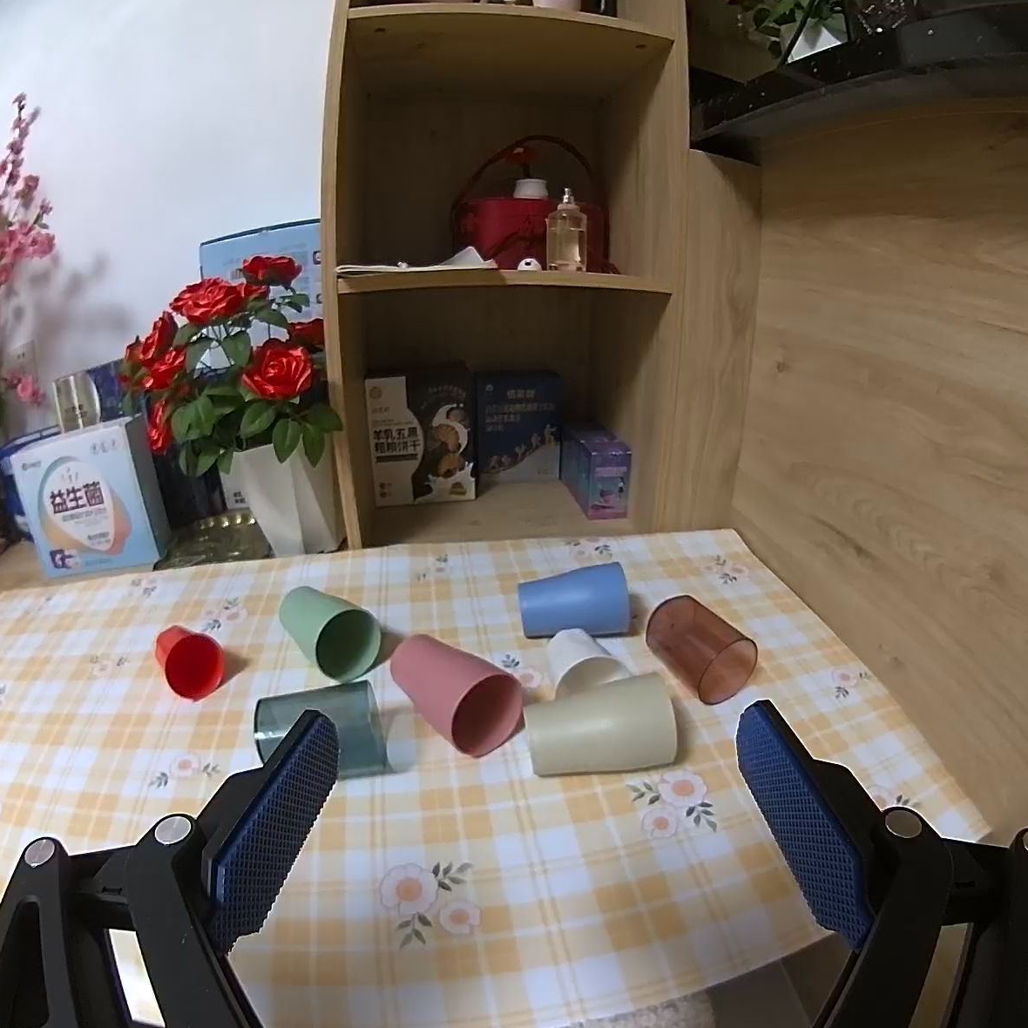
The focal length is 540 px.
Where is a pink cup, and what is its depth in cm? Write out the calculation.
Position in the image: (457, 693)
Edge pixels: (433, 728), (476, 656)
Span in the image = √((476 - 433)² + (728 - 656)²) = 84 px
Physical span ≈ 6.4 cm
Depth = focal length · physical span / span in the image = 540 · 6.4 / 84 = 41.1 cm
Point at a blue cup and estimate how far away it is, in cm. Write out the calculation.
Position in the image: (575, 599)
Edge pixels: (521, 616), (630, 596)
Span in the image = √((630 - 521)² + (616 - 596)²) = 111 px
Physical span ≈ 10.7 cm
Depth = focal length · physical span / span in the image = 540 · 10.7 / 111 = 52.1 cm
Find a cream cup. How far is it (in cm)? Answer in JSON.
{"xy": [601, 726], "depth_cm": 36.8}
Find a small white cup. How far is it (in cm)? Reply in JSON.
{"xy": [584, 660], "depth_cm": 42.2}
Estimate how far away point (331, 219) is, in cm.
48.0
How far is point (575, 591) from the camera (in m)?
0.518
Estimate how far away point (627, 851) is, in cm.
33.2
